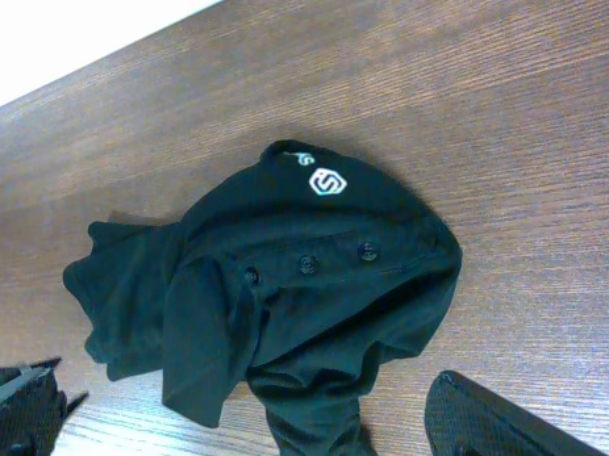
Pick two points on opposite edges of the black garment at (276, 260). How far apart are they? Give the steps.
True size: about 24.2 cm
Opposite edges: (194, 421), (332, 152)
Size in the image = sqrt((332 - 194)^2 + (421 - 152)^2) = 302 px
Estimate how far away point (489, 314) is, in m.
0.274
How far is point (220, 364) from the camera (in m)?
0.313
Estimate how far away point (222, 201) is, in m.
0.328
